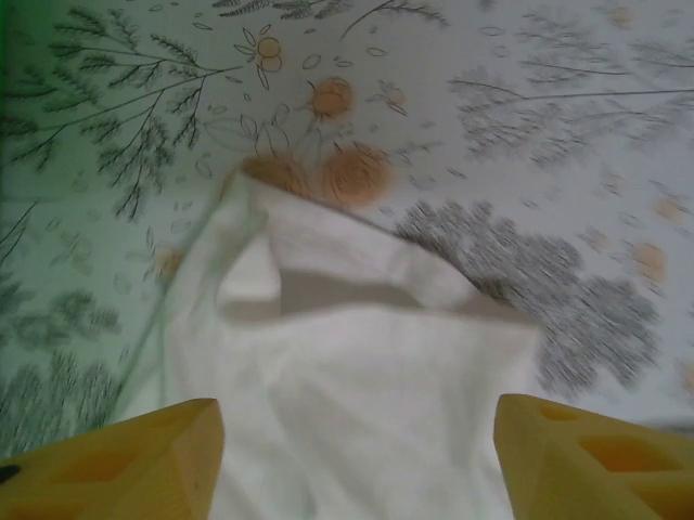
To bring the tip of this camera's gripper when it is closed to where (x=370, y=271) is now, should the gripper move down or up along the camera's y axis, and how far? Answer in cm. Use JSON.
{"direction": "up", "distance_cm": 3.0}

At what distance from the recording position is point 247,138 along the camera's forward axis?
7.70 inches

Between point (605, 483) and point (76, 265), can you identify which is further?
point (76, 265)

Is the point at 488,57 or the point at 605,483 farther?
the point at 488,57

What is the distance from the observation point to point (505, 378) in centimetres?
18.8

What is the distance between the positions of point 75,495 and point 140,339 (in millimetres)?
141

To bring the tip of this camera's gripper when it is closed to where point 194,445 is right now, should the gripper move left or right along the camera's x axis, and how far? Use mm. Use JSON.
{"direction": "left", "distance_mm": 31}

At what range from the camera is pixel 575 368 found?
0.189m

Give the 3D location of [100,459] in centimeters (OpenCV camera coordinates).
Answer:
(-4.3, 3.4, 7.1)

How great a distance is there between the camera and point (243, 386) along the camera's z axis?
0.611 ft

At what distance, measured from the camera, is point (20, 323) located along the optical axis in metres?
0.187

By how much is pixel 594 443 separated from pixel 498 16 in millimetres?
202

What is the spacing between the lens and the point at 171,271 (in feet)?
0.623

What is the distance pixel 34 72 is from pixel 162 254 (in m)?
0.106

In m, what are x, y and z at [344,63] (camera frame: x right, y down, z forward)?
(-0.003, -0.094, 0.199)

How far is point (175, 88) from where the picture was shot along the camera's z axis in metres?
0.197

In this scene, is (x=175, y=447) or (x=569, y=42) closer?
(x=175, y=447)

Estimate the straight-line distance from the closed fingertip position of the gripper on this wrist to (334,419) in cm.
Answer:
9.9

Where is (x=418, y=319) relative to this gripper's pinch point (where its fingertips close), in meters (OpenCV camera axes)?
(0.028, -0.008, 0.096)

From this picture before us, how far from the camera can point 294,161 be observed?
0.195m

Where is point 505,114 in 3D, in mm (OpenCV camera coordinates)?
(73, -69, 198)

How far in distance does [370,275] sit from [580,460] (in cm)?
13.3

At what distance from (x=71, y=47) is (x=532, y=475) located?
24.8cm

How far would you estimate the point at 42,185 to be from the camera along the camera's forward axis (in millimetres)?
192

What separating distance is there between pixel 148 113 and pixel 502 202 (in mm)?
170
